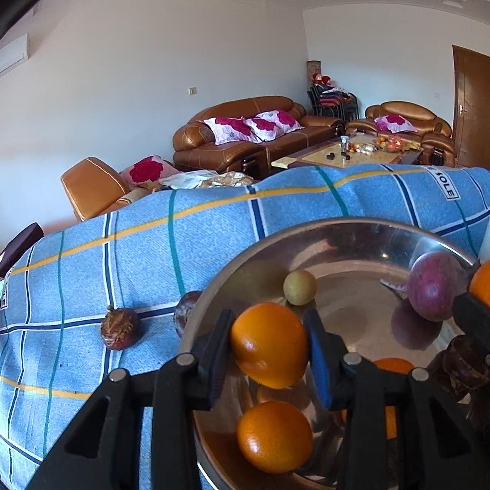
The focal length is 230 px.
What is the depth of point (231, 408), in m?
0.11
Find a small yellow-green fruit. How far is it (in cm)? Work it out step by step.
Pixel: (299, 287)
Edges: (299, 270), (299, 306)
Span in pixels = 306 - 270 = 36 px
Real span ≈ 2.7 cm
Depth = focal length · real span / span in pixels = 230 · 2.7 / 36 = 17.2 cm
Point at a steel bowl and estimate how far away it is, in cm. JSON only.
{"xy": [313, 234], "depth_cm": 18.9}
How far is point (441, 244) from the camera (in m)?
0.16
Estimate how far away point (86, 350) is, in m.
0.15
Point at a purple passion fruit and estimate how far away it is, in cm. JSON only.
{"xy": [435, 285], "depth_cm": 12.7}
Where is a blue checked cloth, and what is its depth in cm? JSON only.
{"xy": [124, 245], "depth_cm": 19.3}
